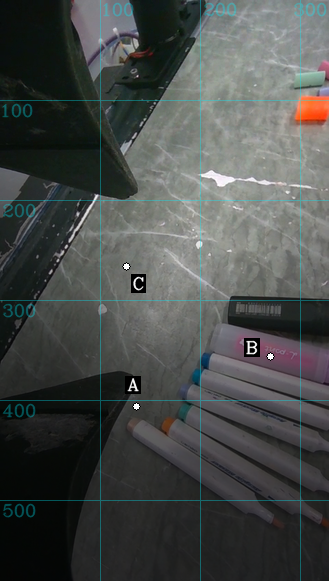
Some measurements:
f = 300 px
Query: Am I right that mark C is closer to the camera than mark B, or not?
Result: no
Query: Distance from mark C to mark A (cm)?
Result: 12.9
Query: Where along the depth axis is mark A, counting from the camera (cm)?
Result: 22.6
